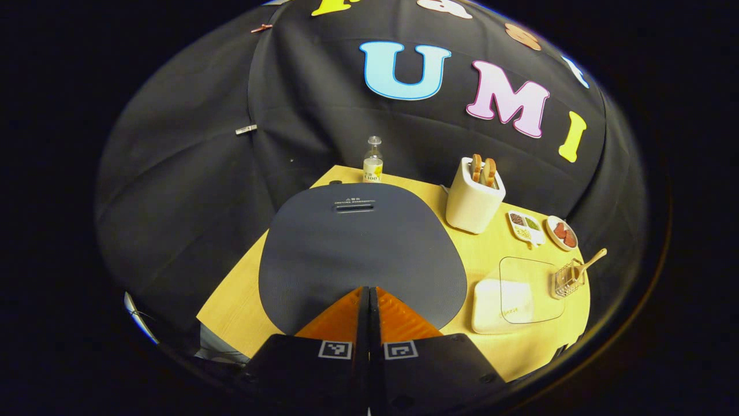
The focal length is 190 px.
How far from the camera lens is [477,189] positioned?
0.38 meters

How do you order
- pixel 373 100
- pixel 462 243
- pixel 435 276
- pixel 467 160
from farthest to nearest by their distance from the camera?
pixel 373 100 > pixel 467 160 > pixel 462 243 > pixel 435 276

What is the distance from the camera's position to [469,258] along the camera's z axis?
0.40 meters

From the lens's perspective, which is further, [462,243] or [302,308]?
[462,243]

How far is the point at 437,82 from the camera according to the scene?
0.45m

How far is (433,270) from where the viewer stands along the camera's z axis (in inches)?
6.63

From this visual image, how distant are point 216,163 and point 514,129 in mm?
1157

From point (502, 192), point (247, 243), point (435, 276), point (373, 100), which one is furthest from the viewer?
point (247, 243)

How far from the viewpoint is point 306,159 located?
0.75 m

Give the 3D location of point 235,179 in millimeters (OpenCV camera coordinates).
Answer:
(-587, -151, 633)

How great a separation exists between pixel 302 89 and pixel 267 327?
863 millimetres

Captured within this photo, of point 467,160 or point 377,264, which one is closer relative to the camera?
point 377,264

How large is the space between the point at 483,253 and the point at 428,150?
0.45 metres

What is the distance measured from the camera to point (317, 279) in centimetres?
15.7

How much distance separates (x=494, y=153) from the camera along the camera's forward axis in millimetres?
550

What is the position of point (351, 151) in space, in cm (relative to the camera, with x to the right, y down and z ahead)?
(-7.5, -26.4, 69.3)

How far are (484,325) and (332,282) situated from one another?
12.70 inches

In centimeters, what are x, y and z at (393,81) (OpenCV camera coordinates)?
(8.0, -50.6, 48.5)

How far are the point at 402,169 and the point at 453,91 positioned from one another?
0.40 meters

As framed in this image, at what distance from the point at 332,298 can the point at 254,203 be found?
0.83 m

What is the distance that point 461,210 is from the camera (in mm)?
438

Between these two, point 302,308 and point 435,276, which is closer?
point 302,308

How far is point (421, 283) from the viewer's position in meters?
0.16
